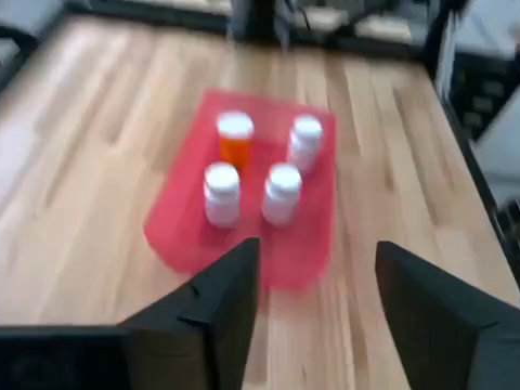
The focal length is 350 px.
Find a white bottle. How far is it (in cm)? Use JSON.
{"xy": [283, 183], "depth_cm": 39.8}
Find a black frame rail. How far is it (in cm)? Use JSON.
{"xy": [160, 15], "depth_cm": 68.5}
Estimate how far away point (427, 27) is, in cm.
69.8
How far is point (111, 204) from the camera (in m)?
0.427
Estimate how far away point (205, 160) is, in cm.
48.7
